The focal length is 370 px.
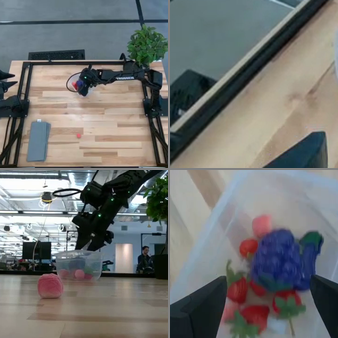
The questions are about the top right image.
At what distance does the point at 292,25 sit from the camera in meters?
0.685

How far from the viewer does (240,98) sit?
606 millimetres

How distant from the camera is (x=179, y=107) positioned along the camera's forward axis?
94.7 cm

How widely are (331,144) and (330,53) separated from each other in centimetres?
18.8

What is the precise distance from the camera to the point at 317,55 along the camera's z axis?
0.646m

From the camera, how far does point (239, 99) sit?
1.983 ft

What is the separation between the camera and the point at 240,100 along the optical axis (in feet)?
1.976

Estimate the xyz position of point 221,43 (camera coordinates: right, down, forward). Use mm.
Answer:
(-151, -204, 1971)

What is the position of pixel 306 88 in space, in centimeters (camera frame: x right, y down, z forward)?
(8.6, 0.7, 59.9)

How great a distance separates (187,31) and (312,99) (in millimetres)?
1579

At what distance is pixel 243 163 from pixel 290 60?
207 millimetres

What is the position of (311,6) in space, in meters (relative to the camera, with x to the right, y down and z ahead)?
(0.111, -0.152, 0.718)

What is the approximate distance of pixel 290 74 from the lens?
0.624 m

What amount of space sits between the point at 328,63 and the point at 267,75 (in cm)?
10.6

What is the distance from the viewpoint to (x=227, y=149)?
547 millimetres

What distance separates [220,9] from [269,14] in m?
0.276

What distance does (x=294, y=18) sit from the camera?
69.4 cm

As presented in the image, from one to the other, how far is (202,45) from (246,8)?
0.353 metres
